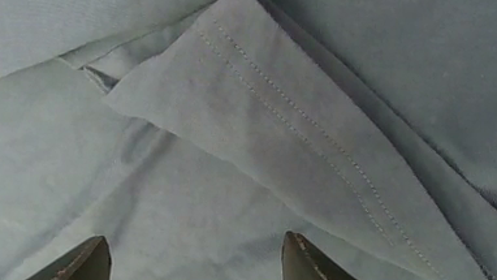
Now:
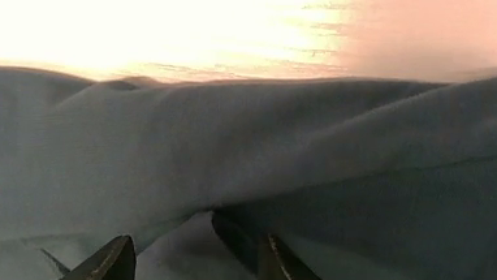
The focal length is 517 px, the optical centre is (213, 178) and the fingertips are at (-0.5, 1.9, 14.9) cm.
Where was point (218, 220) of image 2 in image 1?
out of view
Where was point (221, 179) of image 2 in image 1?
out of view
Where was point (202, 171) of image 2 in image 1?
out of view
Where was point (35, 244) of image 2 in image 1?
[78, 61]
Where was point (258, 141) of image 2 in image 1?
out of view
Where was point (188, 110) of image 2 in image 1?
out of view
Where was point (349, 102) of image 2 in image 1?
out of view
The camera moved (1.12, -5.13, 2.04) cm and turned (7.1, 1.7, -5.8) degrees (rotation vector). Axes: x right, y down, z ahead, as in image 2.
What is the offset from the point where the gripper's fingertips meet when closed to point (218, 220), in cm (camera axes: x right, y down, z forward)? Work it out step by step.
Same point in image 1: out of view, so can't triangulate
Depth by eye ≈ 15.9 cm
Right of the camera = (x - centre x) · depth / focal length = (218 - 213) · 15.9 / 517 = 0.2 cm
Down from the camera = (y - centre y) · depth / focal length = (220 - 178) · 15.9 / 517 = 1.3 cm
From the fingertips = (right, down, depth) - fingertips = (0.2, 1.3, 15.9) - (-0.5, 1.9, 14.9) = (0.7, -0.6, 1.0) cm
Between the fingers? maybe
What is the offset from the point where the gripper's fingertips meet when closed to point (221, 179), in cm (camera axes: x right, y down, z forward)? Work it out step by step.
Same point in image 1: out of view, so can't triangulate
Depth by eye ≈ 15.6 cm
Right of the camera = (x - centre x) · depth / focal length = (221 - 213) · 15.6 / 517 = 0.2 cm
Down from the camera = (y - centre y) · depth / focal length = (179 - 178) · 15.6 / 517 = 0.0 cm
From the fingertips = (right, down, depth) - fingertips = (0.2, 0.0, 15.6) - (-0.5, 1.9, 14.9) = (0.7, -1.9, 0.7) cm
Between the fingers? no
